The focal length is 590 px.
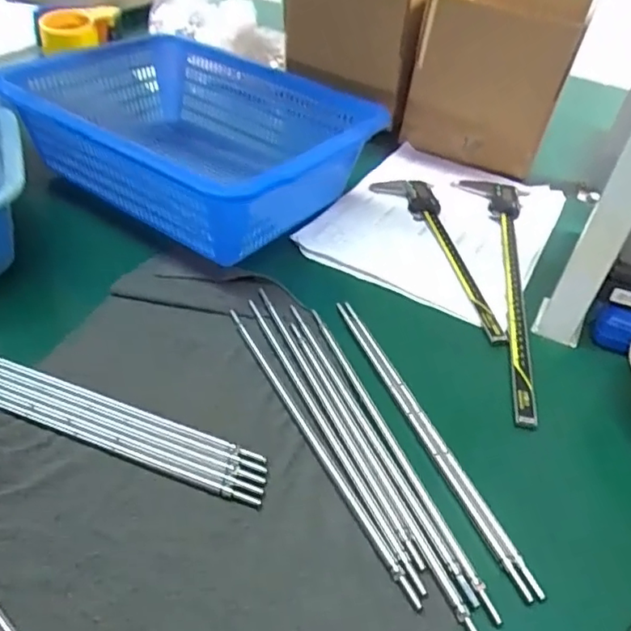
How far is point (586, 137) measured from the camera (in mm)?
918

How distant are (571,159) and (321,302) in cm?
62.4

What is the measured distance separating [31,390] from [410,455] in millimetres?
270

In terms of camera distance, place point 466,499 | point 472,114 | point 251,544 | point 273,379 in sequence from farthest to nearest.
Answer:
point 472,114
point 273,379
point 466,499
point 251,544

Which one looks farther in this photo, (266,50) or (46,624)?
(266,50)

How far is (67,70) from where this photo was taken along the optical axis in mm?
558

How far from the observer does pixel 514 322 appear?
1.776ft

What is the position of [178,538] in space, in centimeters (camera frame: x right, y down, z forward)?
(-8.3, 13.4, 35.3)

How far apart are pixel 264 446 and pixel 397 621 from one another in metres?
0.136

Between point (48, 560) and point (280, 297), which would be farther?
point (280, 297)

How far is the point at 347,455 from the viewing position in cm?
40.9

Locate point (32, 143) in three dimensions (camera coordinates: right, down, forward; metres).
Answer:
(-0.273, -0.166, 0.564)

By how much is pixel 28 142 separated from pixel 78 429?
0.315m

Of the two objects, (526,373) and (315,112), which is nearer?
(526,373)

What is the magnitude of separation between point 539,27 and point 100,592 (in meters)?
0.651

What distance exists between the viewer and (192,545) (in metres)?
0.351

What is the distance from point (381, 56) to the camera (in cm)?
87.6

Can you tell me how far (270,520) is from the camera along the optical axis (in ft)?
1.212

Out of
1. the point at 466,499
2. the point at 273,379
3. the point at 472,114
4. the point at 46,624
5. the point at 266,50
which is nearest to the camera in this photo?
the point at 46,624

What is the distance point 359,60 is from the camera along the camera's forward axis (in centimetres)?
87.3

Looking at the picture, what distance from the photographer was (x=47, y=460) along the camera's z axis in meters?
0.377

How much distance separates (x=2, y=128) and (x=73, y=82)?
8.9 cm

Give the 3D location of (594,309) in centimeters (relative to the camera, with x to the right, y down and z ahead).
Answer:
(24.8, -0.5, 52.9)
